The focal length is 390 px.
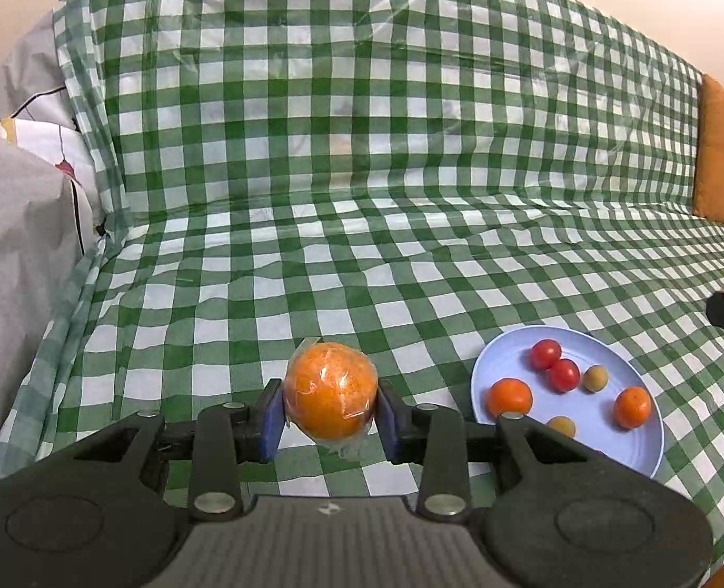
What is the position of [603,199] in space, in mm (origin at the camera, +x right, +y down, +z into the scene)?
(529, -202, 719)

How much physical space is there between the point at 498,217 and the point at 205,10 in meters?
0.539

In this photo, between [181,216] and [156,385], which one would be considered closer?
[156,385]

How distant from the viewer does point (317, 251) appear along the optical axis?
48.0cm

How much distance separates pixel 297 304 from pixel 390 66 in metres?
0.389

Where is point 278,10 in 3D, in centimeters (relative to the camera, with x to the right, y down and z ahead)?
(-11.1, -40.6, 44.3)

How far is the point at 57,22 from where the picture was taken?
326 millimetres

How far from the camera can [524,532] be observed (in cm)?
5.0

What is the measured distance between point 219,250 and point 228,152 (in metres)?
0.154

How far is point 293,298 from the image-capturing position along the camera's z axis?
0.406 m

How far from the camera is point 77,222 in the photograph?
1.263 ft

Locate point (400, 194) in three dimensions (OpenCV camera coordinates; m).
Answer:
(0.063, -0.159, 0.613)

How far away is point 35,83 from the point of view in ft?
1.127

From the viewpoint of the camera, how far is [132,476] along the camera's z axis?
0.059 meters

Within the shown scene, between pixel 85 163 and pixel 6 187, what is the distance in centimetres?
16.0

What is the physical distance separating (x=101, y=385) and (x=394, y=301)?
1.001ft

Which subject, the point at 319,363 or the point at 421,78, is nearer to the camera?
the point at 319,363

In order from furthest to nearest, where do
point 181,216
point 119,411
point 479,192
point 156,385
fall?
point 479,192
point 181,216
point 156,385
point 119,411

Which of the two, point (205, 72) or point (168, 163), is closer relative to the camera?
point (205, 72)

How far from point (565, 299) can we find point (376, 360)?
26.5 cm

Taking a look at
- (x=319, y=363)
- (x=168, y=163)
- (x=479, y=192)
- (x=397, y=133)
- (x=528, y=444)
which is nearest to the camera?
(x=528, y=444)

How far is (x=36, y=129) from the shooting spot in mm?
359

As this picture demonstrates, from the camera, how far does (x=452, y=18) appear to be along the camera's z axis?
508 millimetres
